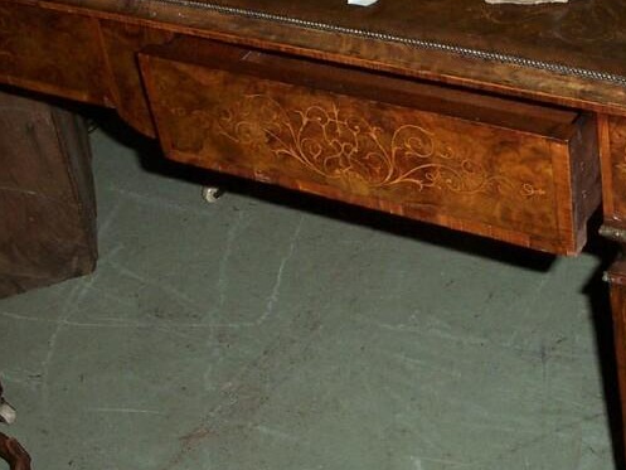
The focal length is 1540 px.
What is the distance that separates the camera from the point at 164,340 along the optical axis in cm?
229

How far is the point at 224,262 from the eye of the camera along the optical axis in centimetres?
243

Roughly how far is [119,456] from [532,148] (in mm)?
979

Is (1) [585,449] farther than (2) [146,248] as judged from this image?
No

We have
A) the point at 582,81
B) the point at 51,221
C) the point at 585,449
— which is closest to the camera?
the point at 582,81

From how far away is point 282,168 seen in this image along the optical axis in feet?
5.04

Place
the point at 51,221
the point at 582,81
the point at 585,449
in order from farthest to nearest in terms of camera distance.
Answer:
1. the point at 51,221
2. the point at 585,449
3. the point at 582,81

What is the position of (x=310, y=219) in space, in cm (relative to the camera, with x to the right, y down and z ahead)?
(0, -2, 249)

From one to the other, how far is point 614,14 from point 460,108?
0.16 m

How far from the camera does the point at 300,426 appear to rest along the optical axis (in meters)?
2.11

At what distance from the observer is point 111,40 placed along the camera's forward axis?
161cm

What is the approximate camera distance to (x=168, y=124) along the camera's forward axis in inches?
62.4

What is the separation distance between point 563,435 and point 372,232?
1.78 ft

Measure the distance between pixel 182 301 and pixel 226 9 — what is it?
943 mm

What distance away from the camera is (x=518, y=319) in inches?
87.8

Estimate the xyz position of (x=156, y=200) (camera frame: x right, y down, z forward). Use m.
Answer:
(-0.26, -0.06, 2.59)

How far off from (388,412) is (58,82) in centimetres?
69

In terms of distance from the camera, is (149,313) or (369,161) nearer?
(369,161)

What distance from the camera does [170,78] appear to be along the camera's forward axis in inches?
60.6

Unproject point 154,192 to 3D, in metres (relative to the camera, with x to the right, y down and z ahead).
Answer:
(-0.27, -0.07, 2.62)

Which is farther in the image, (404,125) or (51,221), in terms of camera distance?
(51,221)

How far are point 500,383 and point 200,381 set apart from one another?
43 centimetres

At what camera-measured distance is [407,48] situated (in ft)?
4.49
